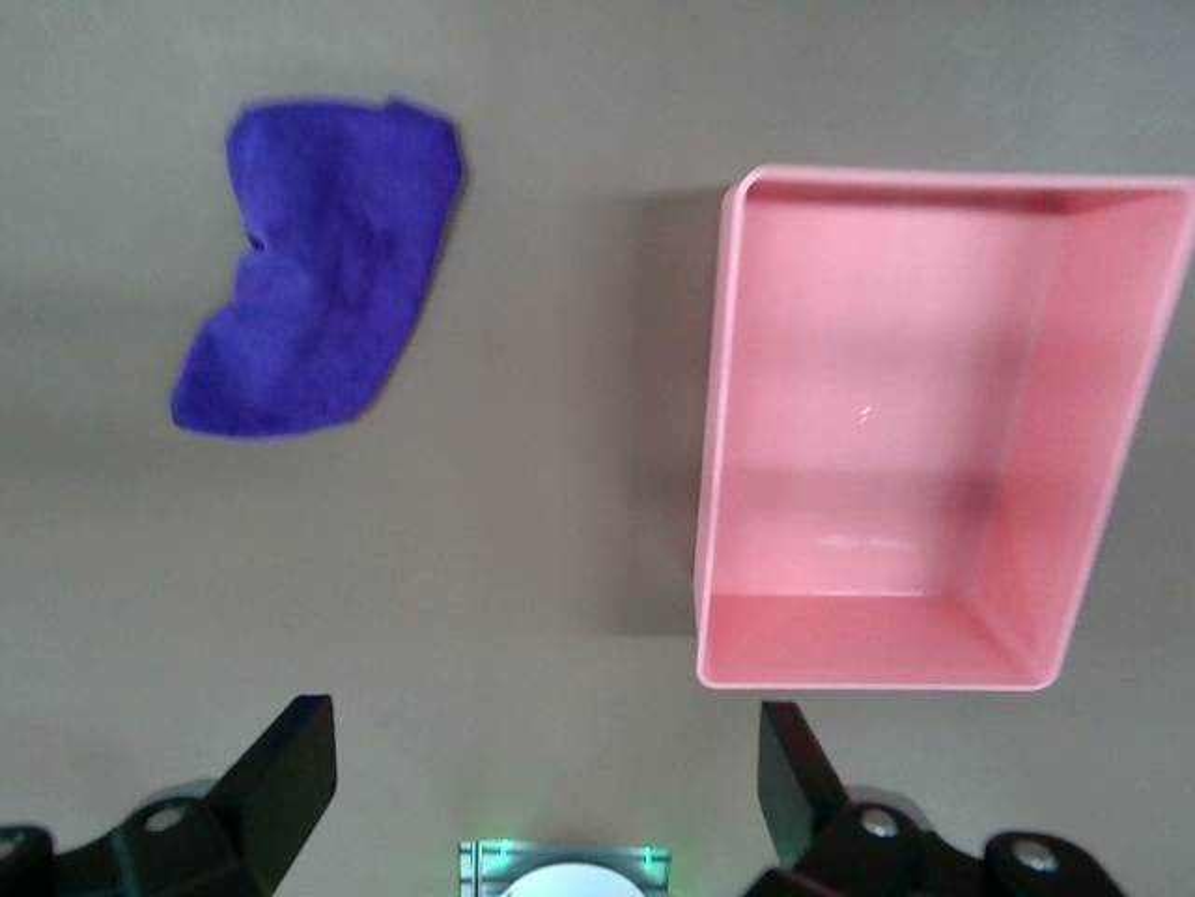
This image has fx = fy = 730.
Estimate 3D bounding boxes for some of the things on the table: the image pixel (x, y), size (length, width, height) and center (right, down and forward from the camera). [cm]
blue cloth: [344, 208], [25.2, 13.3, 4.4], [-18.5, -10.1, 46.0] cm

